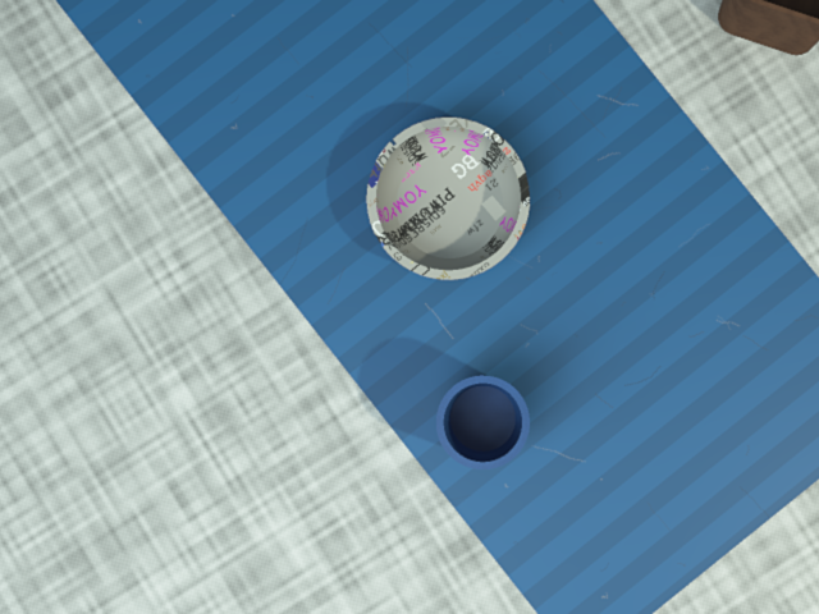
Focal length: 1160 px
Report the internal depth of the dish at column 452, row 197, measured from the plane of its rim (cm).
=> around 2 cm
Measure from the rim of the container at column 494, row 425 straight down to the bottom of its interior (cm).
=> around 4 cm
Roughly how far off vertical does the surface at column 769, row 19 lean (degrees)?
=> around 0 deg
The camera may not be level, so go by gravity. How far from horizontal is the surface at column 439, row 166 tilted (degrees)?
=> around 0 deg
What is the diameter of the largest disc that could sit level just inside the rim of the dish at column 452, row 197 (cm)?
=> around 7 cm
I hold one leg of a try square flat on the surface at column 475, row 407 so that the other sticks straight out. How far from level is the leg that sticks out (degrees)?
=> around 90 deg
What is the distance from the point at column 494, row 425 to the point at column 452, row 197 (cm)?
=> around 11 cm
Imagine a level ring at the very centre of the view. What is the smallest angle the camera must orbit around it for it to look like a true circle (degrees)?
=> around 5 deg
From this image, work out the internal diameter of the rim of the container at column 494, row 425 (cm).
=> around 3 cm
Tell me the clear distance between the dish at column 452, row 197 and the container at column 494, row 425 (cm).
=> around 5 cm
